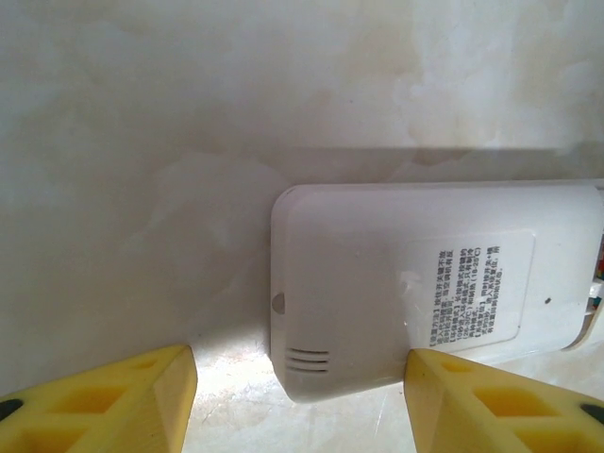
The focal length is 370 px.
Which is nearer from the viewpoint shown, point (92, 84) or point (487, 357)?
point (92, 84)

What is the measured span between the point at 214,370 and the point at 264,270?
3.0 cm

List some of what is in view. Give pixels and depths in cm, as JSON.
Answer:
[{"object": "white plastic remote control", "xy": [425, 284], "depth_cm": 9.0}]

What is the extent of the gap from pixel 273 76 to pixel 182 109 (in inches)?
0.86

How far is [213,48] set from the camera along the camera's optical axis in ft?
0.26

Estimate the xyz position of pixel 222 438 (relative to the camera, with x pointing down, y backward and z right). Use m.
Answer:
(0.058, -0.102, -0.020)

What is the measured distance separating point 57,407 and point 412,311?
0.07m

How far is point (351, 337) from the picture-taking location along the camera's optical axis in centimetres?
8.7

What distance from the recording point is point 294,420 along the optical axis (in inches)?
4.26

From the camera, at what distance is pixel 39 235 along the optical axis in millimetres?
77

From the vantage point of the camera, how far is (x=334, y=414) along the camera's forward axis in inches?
4.42

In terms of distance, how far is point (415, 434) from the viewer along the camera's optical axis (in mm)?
86

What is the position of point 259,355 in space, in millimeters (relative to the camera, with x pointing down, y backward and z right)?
(34, -100, -10)

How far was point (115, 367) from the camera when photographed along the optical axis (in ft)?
0.25

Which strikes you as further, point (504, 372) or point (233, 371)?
point (233, 371)

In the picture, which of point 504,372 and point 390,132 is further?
point 390,132

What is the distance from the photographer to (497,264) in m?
0.10

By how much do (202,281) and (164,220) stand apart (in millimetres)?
17
